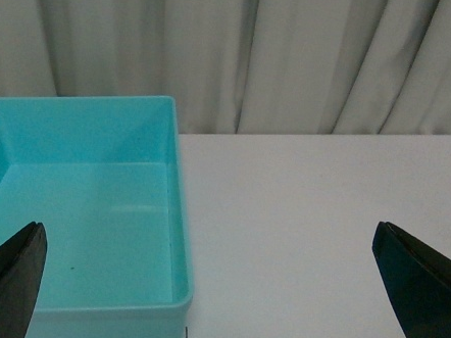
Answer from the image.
left or right from the gripper to the bin located at (86, 227) = left
TCP advance needed to reach the bin located at (86, 227) = 271 mm
